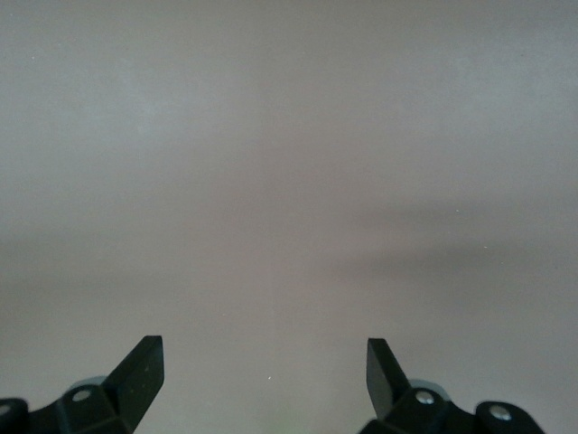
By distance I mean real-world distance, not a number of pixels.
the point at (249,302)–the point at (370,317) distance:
0.204 metres.
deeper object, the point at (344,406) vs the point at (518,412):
The point at (344,406).
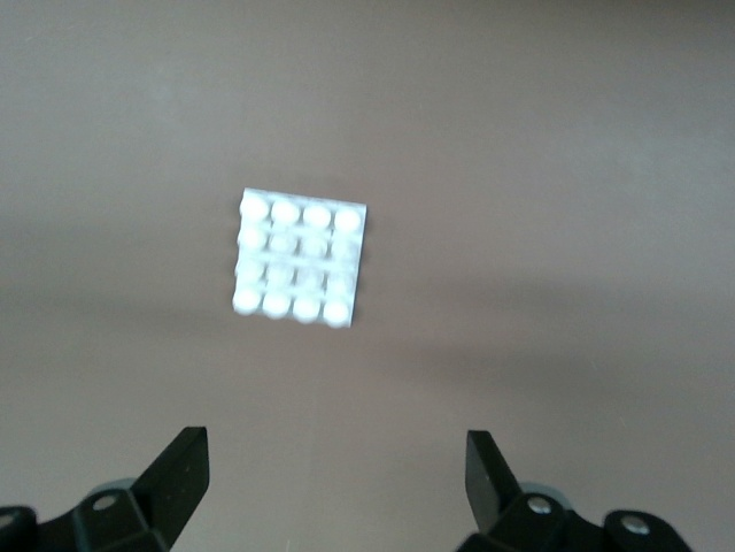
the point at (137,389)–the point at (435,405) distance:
0.340 metres.
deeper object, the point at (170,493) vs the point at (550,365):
The point at (550,365).
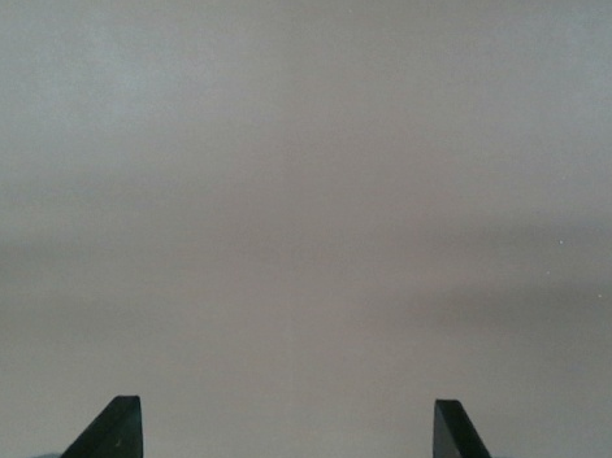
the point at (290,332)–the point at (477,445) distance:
0.467 metres.
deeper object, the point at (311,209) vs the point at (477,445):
The point at (311,209).
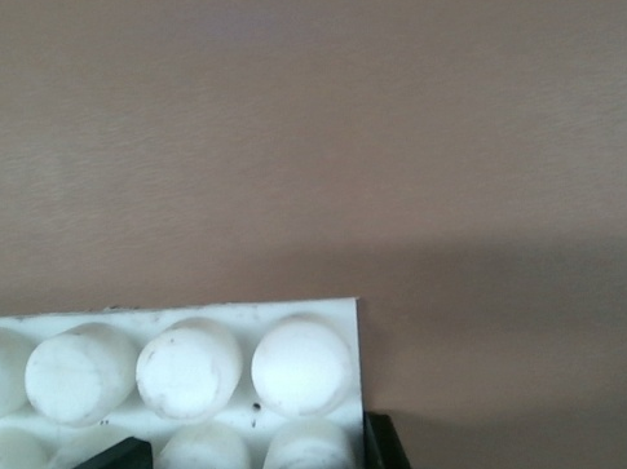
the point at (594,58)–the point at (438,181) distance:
0.057 metres.
